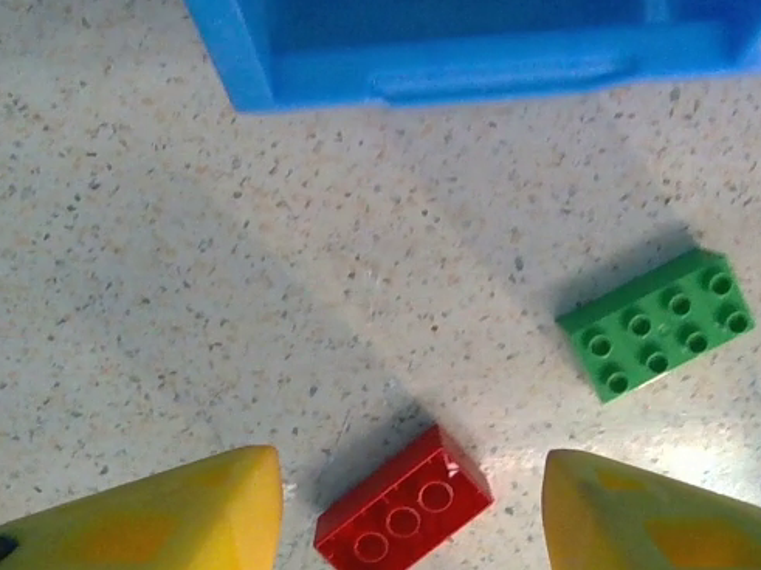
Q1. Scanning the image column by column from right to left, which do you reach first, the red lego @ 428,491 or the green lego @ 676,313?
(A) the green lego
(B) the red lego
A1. A

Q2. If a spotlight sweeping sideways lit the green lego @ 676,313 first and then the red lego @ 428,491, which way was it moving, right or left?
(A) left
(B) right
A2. A

